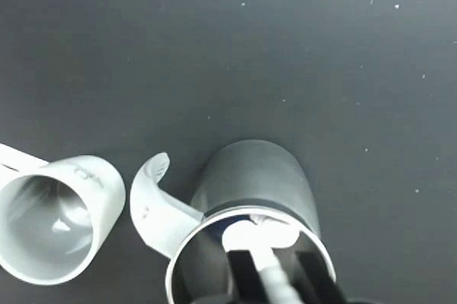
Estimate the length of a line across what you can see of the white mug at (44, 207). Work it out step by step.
Real span ≈ 9.0 cm
Edge pixels: (34, 283), (51, 162)
Span in pixels = √((51 − 34)² + (283 − 162)²) = 122 px
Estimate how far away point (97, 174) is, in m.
0.457
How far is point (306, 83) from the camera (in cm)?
47.4
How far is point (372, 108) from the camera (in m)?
0.473
